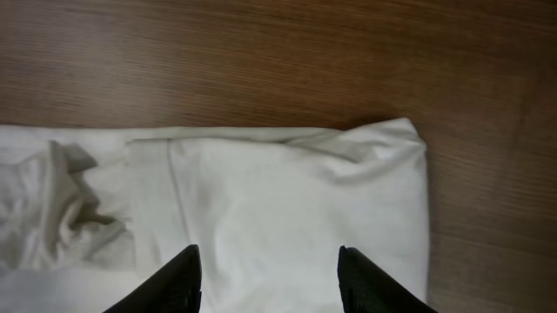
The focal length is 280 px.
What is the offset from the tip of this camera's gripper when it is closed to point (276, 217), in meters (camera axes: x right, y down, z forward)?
(0.000, 0.010, 0.109)

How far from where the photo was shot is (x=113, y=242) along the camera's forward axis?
0.688 feet

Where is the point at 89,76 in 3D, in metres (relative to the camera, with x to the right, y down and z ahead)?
(-0.144, -0.061, 0.216)

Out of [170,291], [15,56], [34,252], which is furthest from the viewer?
[15,56]

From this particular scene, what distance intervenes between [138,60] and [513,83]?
27.3 centimetres

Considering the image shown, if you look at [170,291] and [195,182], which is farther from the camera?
[195,182]

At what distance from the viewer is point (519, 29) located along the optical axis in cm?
19.4

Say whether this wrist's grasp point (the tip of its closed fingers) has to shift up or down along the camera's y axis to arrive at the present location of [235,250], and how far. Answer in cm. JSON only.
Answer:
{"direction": "down", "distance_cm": 3.6}

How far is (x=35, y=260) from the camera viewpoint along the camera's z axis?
0.643ft

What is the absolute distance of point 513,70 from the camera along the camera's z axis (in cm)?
19.7

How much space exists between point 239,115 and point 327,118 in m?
0.065

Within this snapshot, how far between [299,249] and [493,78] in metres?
0.185

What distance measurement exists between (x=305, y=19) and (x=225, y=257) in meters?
0.183

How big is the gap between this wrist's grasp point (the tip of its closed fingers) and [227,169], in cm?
11.4

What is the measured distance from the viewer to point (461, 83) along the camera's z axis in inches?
7.87

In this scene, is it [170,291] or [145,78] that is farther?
[145,78]

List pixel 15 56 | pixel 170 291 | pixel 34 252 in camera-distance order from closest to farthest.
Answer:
1. pixel 170 291
2. pixel 34 252
3. pixel 15 56

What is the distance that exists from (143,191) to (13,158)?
118 millimetres

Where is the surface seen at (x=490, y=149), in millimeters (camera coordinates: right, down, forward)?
(156, -5, 203)

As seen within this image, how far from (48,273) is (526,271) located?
1.256 ft

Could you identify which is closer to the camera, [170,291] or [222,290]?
[170,291]

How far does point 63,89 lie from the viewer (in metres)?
0.218

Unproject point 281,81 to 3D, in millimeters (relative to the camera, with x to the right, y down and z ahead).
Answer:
(4, -55, 207)

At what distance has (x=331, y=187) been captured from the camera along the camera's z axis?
194 mm

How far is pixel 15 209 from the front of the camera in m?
0.204

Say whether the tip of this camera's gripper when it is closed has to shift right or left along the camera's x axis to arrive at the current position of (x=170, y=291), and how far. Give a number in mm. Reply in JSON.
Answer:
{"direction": "left", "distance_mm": 25}

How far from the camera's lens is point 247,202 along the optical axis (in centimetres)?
20.3
